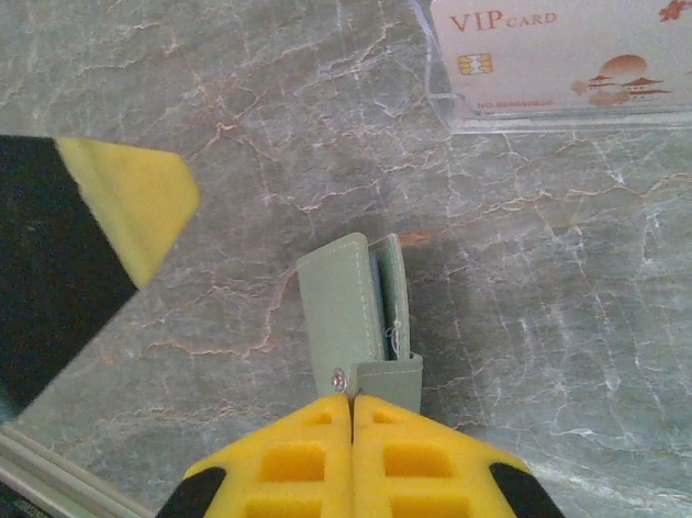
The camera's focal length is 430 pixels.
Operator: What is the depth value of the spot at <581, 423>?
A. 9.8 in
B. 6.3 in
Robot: B.
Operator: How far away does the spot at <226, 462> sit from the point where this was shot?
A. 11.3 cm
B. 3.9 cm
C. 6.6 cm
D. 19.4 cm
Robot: C.
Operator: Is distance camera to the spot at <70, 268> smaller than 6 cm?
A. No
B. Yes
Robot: A.
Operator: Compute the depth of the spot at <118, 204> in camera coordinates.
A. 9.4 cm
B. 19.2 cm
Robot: A.
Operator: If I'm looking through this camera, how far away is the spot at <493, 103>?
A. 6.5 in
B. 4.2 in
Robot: A.
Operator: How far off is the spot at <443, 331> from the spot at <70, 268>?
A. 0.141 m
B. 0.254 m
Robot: A.
